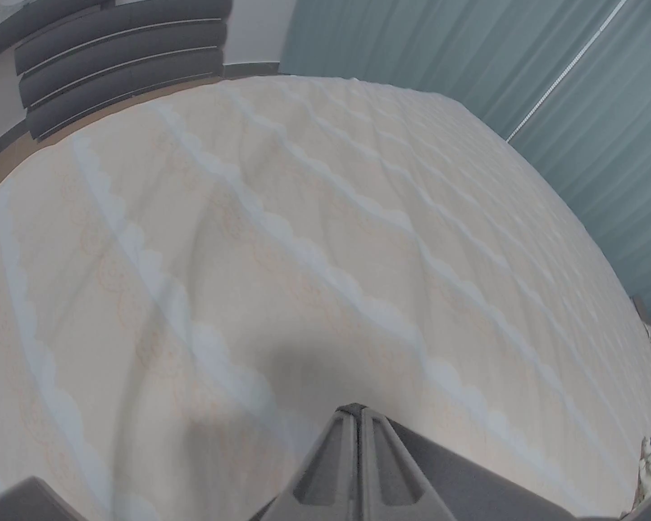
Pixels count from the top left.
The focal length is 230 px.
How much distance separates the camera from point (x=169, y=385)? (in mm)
That's 80 mm.
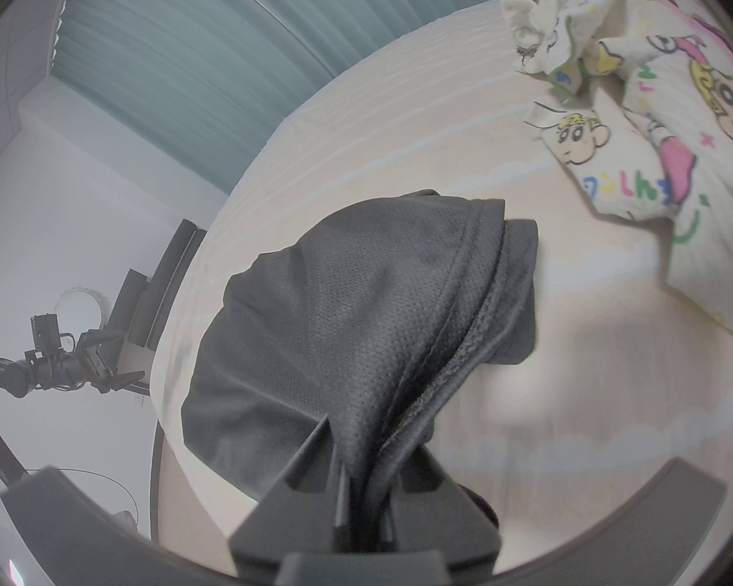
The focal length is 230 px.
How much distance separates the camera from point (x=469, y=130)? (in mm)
That's 152 mm.
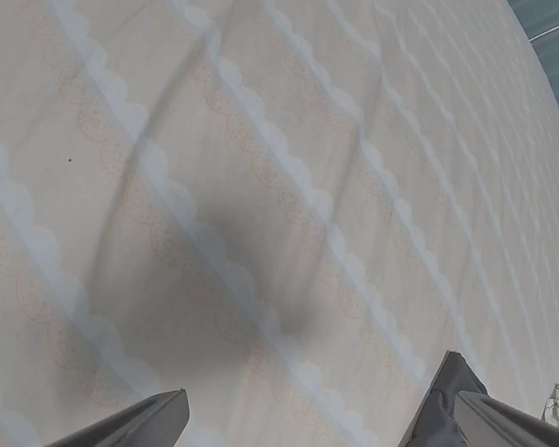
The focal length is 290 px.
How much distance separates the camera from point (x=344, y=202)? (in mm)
That's 211 mm.
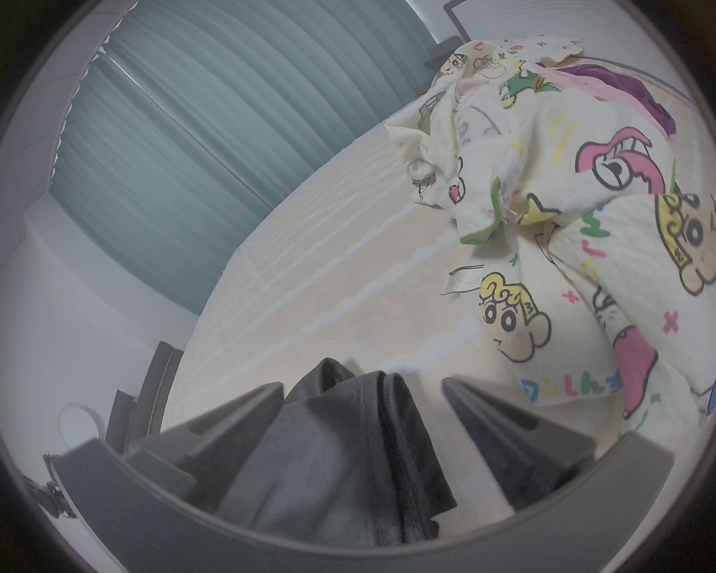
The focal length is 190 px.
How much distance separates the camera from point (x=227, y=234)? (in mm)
That's 1382 mm.
